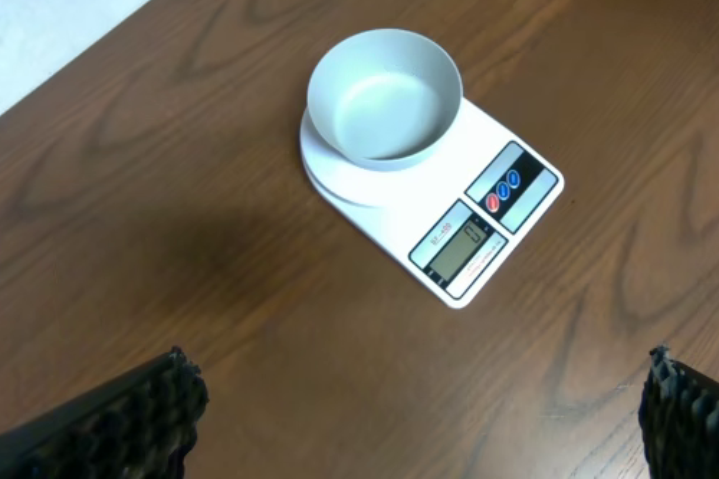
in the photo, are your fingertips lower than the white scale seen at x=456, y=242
Yes.
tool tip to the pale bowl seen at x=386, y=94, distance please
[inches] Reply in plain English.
About 13.7 inches straight-line.
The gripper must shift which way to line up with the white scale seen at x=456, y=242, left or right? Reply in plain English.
I'd say right.
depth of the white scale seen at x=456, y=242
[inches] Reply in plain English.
Estimated at 15.3 inches.
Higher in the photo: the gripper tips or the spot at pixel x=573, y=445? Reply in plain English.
The gripper tips are higher in the photo.
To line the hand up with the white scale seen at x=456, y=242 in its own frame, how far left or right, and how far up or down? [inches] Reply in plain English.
Go 1.0 inches to the right and 4.5 inches down.
